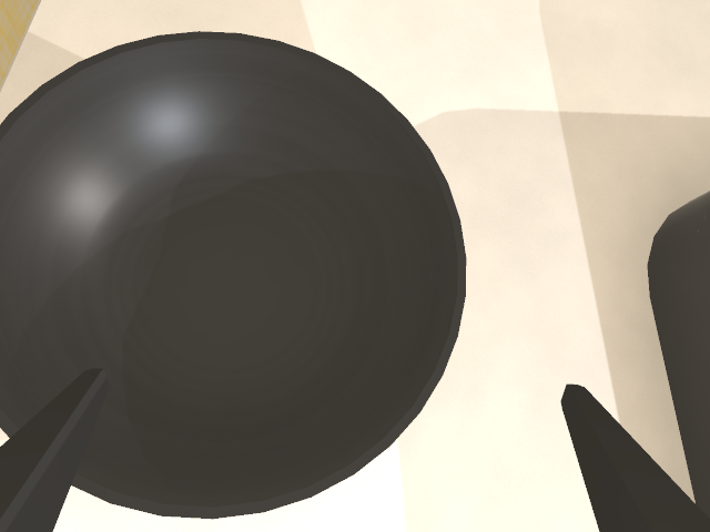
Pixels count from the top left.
The lateral move that lines the hand up with pixel [307, 225] is 1.5 centimetres to the left.
Measured left/right from the fingertips, the bowl at [223, 269] sits 4.6 centimetres to the left.
The straight-line distance between the gripper tips and pixel [582, 73] is 23.1 centimetres.
The gripper's remaining advance to be level with the bowl at [223, 269] is 8.9 centimetres.
Straight-line range from the fingertips to pixel [701, 329]: 17.3 centimetres.
